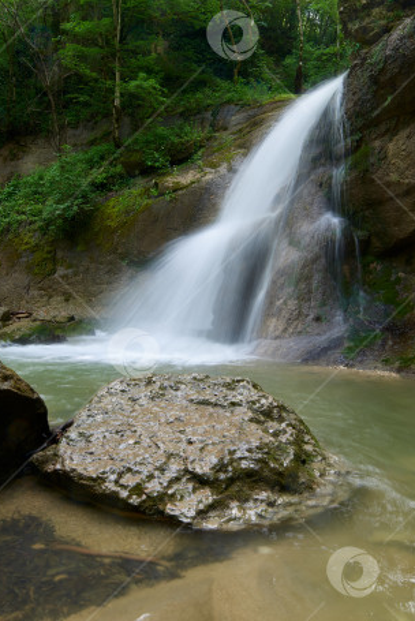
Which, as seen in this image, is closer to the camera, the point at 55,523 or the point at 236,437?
the point at 55,523

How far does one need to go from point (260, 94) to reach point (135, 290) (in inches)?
323

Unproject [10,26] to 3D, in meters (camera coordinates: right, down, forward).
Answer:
(-6.32, -9.13, 13.45)

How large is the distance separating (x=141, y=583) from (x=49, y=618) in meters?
0.34

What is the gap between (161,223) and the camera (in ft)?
34.4

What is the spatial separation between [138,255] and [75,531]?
29.3 feet

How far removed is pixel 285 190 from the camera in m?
8.75

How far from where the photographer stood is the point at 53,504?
2.35 metres

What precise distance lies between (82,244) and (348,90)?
7420mm

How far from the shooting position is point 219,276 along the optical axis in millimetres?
8627

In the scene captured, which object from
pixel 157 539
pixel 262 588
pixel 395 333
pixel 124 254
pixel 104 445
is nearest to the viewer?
pixel 262 588

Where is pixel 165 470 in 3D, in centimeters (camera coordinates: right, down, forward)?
(-22, 83, 245)

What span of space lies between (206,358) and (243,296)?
1.68 meters

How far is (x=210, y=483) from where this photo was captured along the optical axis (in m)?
2.39

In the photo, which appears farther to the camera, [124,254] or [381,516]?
[124,254]

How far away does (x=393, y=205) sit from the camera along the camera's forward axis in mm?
6531

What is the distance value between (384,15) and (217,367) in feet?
23.8

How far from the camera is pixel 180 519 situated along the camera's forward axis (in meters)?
2.18

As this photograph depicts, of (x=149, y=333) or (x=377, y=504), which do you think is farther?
(x=149, y=333)

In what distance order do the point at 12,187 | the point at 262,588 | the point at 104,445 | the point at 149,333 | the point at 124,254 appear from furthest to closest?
1. the point at 12,187
2. the point at 124,254
3. the point at 149,333
4. the point at 104,445
5. the point at 262,588

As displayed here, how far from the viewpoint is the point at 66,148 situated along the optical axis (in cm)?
1408

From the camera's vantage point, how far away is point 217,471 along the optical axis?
2.44 metres

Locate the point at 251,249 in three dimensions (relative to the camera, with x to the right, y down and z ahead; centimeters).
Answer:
(85, -121, 840)
